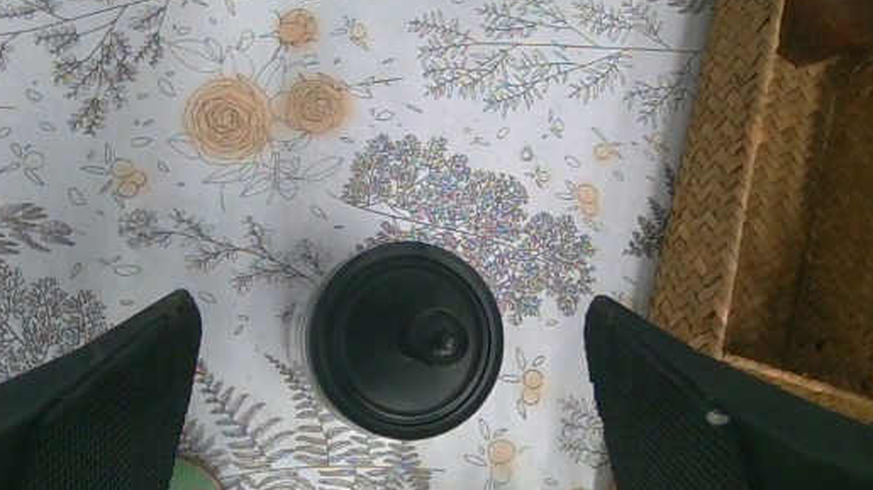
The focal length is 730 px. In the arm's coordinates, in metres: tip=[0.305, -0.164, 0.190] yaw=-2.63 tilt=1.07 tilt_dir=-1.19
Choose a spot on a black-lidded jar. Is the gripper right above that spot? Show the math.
Black-lidded jar: at (434, 334)
Spot straight below the gripper: (344, 321)
Error right in the picture ≈ 0.020 m
Error up in the picture ≈ -0.005 m
Picture right, in the arm's axes = (cos(yaw), sin(yaw)) = (cos(-2.63), sin(-2.63)) = (-0.872, -0.490)
Picture up, in the arm's axes = (-sin(yaw), cos(yaw)) = (0.490, -0.872)
Move = error right × picture right + error up × picture up = 0.020 × (-0.872, -0.490) + (-0.005) × (0.490, -0.872) = (-0.020, -0.005) m
New position = tip + move = (0.305, -0.164) + (-0.020, -0.005) = (0.285, -0.169) m
Distance to move = √((-0.020)² + (-0.005)²) = 0.021 m
Lined up (within 0.02 m)? 0.021 ≥ 0.02, so no
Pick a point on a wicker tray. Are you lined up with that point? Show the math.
Wicker tray: at (778, 272)
Spot straight below the gripper: (344, 321)
Error right in the picture ≈ 0.244 m
Error up in the picture ≈ 0.030 m
Picture right, in the arm's axes = (cos(yaw), sin(yaw)) = (cos(-2.63), sin(-2.63)) = (-0.872, -0.490)
Picture up, in the arm's axes = (-sin(yaw), cos(yaw)) = (0.490, -0.872)
Move = error right × picture right + error up × picture up = 0.244 × (-0.872, -0.490) + 0.030 × (0.490, -0.872) = (-0.198, -0.146) m
New position = tip + move = (0.305, -0.164) + (-0.198, -0.146) = (0.107, -0.310) m
Distance to move = √((-0.198)² + (-0.146)²) = 0.246 m
Lined up (within 0.02 m)? 0.246 ≥ 0.02, so no
